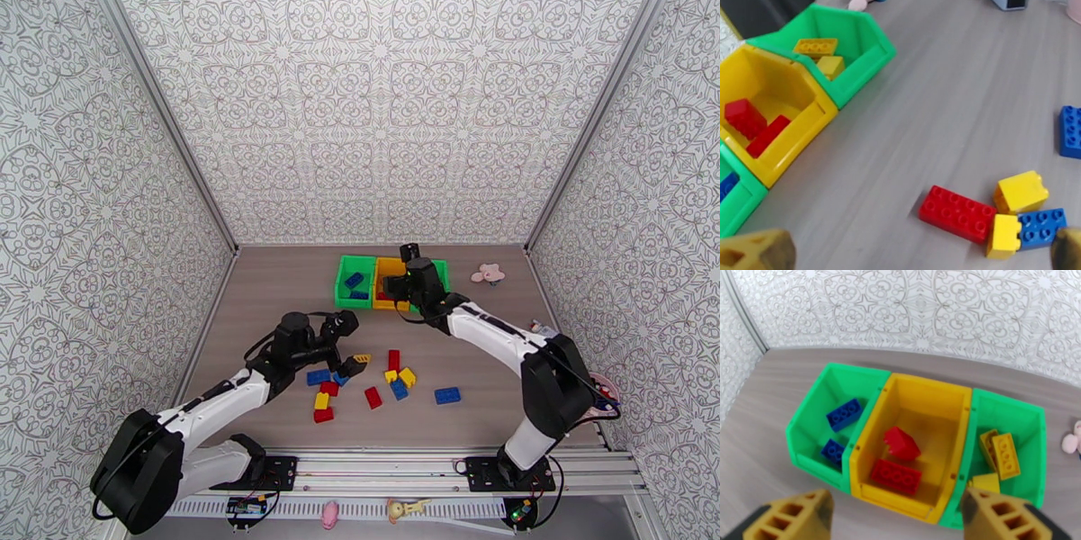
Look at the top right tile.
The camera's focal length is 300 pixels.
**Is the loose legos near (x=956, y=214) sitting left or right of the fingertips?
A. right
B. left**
A

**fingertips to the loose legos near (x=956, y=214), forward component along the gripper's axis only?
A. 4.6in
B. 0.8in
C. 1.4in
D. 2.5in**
A

